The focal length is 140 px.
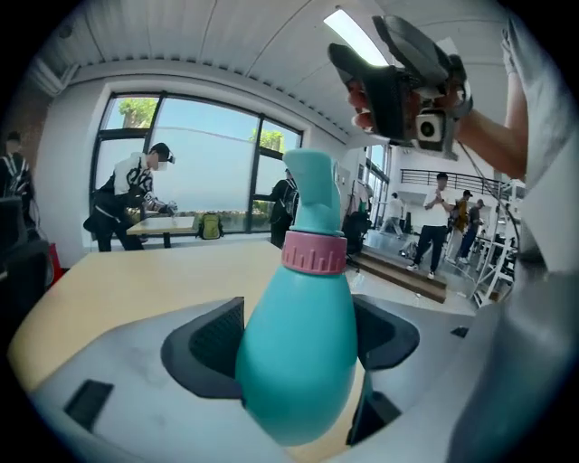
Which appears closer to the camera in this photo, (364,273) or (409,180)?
(364,273)

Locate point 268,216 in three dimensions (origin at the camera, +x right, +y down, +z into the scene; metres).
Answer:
(-0.481, -0.286, 2.656)

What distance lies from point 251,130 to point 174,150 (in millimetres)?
1291

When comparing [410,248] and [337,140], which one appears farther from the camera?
[337,140]

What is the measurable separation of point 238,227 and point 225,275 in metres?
2.066

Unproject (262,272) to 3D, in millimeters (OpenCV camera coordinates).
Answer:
(-112, 157, 496)

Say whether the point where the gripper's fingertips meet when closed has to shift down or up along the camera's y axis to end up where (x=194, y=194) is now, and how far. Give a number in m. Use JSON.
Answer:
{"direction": "up", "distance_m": 0.608}

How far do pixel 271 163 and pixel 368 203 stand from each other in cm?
274.2

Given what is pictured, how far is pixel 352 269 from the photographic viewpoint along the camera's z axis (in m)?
2.217

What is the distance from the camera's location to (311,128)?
2.373 m

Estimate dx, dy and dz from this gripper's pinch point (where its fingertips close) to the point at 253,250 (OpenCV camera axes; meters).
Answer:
(-0.207, 0.049, 0.573)

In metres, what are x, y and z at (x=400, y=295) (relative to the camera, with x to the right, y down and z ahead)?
(1.531, 0.917, 1.549)

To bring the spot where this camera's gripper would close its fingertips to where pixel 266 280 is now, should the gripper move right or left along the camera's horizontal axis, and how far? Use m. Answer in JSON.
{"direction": "left", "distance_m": 0.098}

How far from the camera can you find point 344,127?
2.579 meters

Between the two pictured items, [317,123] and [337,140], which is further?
[337,140]

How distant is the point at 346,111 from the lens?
78.08 inches

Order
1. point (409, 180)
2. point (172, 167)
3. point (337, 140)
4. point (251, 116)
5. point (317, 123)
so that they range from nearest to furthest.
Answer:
point (172, 167) → point (251, 116) → point (317, 123) → point (337, 140) → point (409, 180)

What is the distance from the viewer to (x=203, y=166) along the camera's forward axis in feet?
5.802

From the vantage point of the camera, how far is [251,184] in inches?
89.60

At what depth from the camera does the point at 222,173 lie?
196.7 cm

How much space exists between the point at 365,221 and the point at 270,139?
2.366 m

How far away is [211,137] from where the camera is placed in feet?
5.585

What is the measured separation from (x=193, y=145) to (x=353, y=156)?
3746mm

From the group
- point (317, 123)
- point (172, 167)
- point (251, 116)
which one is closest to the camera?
point (172, 167)

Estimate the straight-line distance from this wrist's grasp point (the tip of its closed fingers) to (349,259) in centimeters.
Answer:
253.0

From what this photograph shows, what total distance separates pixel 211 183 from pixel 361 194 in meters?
3.368

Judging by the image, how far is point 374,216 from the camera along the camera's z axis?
5784 millimetres
